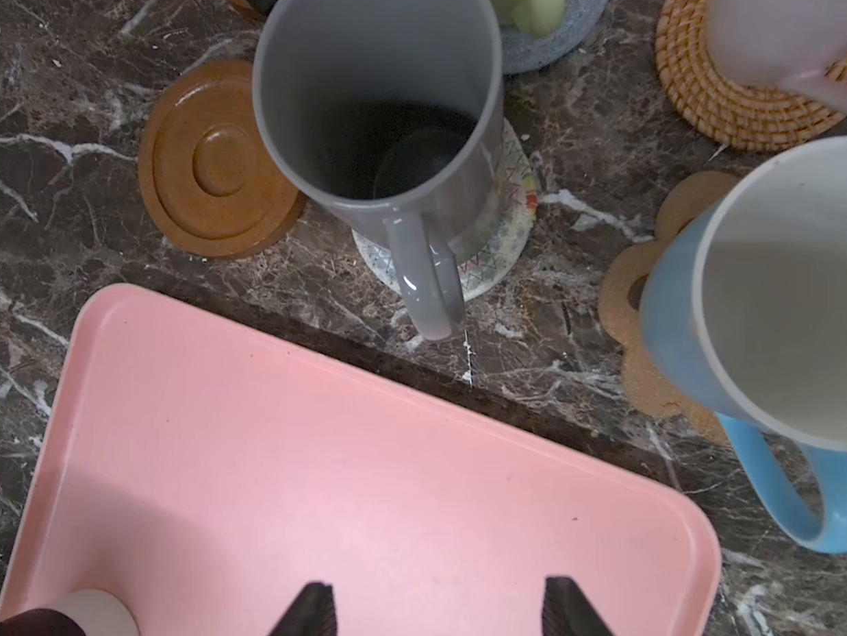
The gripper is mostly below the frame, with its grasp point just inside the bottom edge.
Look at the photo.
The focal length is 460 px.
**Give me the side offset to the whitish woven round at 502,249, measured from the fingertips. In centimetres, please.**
3.2 centimetres to the right

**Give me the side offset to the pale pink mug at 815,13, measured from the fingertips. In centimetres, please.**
13.5 centimetres to the right

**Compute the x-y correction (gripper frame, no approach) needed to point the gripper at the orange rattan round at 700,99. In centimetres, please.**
13.2 centimetres to the right, 8.7 centimetres up

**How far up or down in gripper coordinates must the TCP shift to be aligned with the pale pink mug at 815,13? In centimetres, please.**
11.3 centimetres up

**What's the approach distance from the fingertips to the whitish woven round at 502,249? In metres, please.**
0.181 metres

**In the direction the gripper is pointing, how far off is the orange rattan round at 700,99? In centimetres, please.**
20.2 centimetres

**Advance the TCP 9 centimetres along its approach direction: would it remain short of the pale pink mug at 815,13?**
Yes

